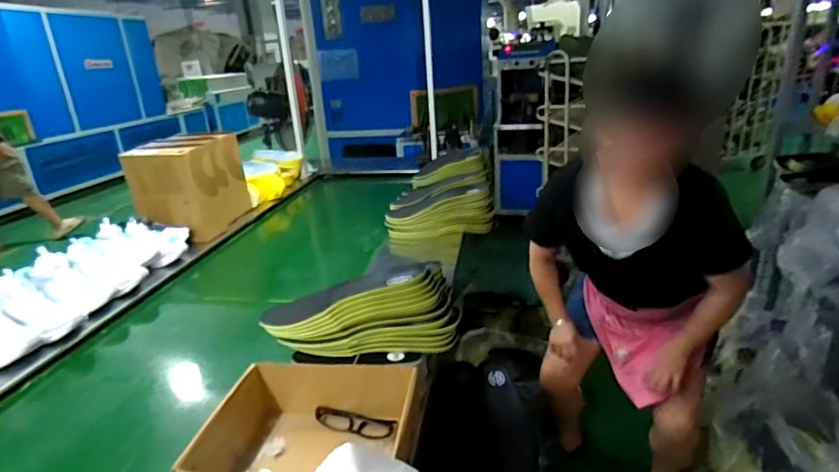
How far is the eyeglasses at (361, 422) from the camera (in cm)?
74.3
